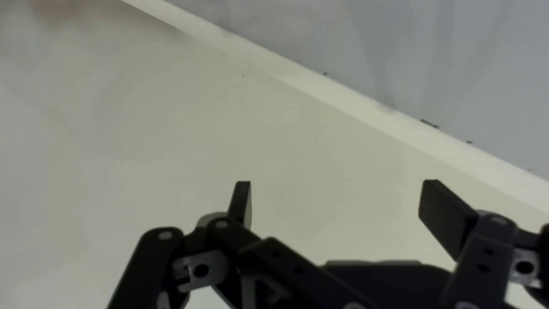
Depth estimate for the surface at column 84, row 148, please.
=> 432mm
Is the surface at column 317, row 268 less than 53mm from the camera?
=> no
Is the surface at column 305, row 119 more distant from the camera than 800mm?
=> no
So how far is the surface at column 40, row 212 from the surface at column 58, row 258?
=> 68mm
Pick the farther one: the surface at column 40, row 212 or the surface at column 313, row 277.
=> the surface at column 40, row 212
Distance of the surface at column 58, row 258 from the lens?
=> 429mm
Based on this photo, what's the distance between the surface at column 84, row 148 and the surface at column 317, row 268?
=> 444mm
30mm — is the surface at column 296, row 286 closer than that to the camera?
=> no
